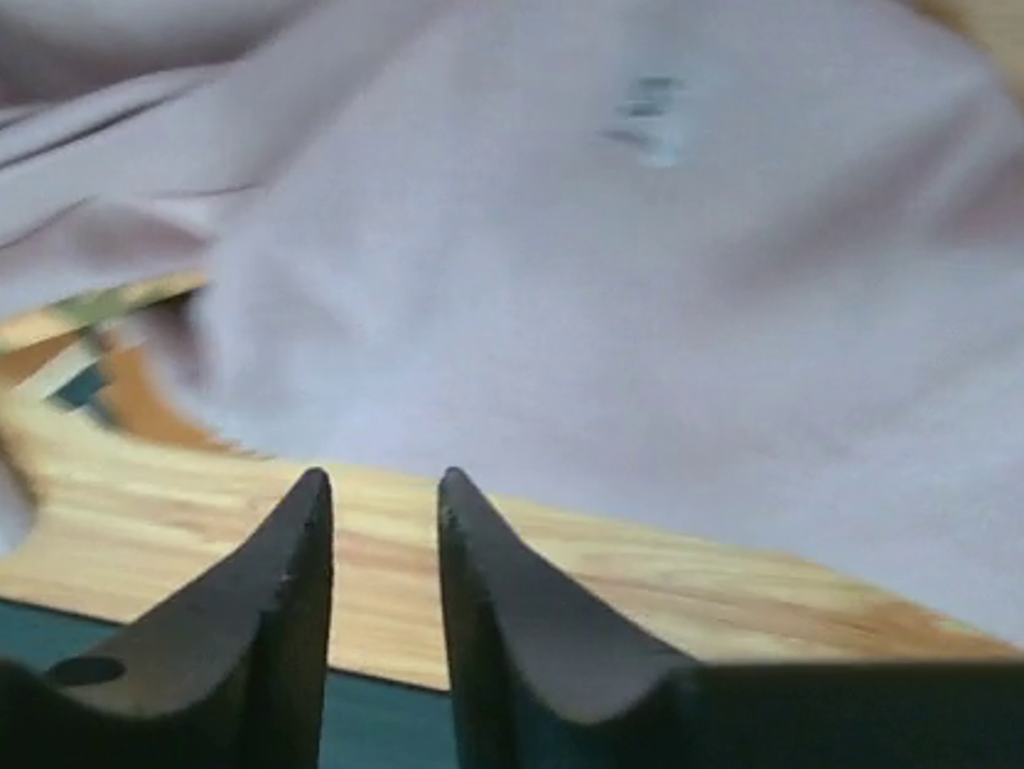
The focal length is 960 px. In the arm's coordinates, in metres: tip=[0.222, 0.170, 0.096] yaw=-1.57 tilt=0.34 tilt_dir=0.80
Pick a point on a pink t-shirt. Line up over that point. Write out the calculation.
Pink t-shirt: at (597, 269)
Where the gripper would land: (478, 237)
Gap right in the image: about 0.027 m
Gap up in the image: about -0.006 m
Image right, in the arm's axes = (cos(yaw), sin(yaw)) = (cos(-1.57), sin(-1.57)) = (0.001, -1.000)
Image up, in the arm's axes = (-sin(yaw), cos(yaw)) = (1.000, 0.001)
Move = gap right * image right + gap up * image up = 0.027 * (0.001, -1.000) + (-0.006) * (1.000, 0.001) = (-0.006, -0.027) m
New position = tip + move = (0.222, 0.170) + (-0.006, -0.027) = (0.216, 0.143) m
Distance to move = sqrt((-0.006)^2 + (-0.027)^2) = 0.028 m
Lined up already (within 0.02 m)? 0.028 >= 0.02, so no
